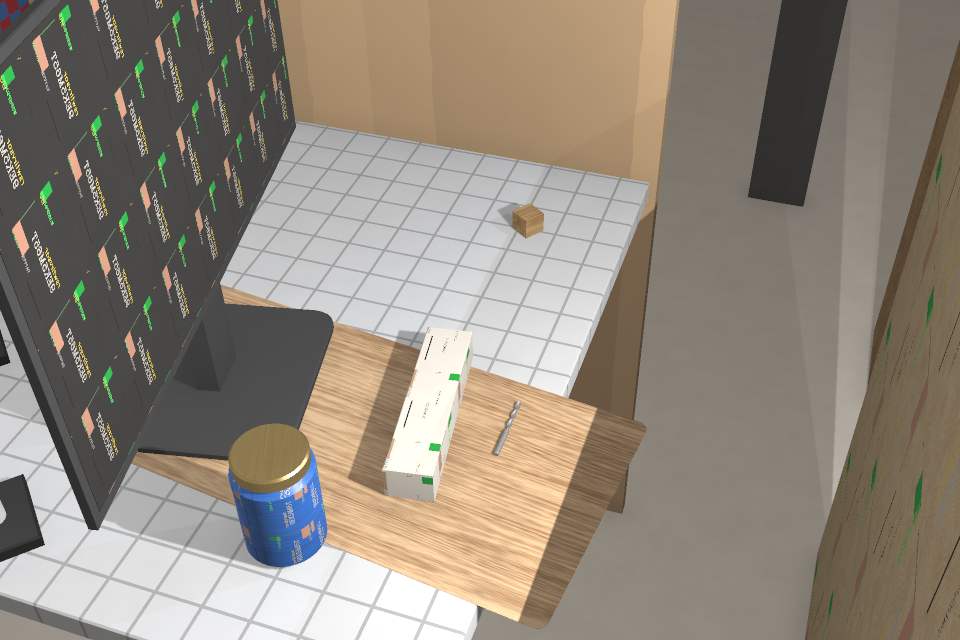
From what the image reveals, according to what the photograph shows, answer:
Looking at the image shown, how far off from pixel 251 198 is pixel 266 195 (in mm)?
263

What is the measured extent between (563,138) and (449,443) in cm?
50.7

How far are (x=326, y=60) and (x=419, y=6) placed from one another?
167mm

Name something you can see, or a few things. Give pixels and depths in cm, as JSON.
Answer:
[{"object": "jar", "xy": [277, 495], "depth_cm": 90.2}, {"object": "box", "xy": [428, 415], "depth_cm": 105.1}]

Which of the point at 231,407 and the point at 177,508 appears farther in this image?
the point at 231,407

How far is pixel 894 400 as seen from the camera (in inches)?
46.42

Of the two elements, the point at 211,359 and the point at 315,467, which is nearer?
the point at 315,467

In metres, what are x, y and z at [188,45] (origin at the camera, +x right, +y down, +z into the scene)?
(-0.251, -0.236, 0.945)

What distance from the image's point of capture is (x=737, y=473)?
1903mm

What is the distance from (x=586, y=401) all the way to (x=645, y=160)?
1.488 ft

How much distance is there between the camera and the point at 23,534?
3.217 feet

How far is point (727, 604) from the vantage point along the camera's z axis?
170.4 centimetres

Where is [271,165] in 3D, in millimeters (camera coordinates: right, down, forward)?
(-227, -168, 1198)

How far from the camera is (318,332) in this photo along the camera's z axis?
1185 millimetres

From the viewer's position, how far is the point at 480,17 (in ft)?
4.385

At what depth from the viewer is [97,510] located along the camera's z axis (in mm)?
838

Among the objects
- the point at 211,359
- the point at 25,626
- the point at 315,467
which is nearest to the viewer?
the point at 315,467

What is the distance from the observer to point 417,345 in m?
1.182
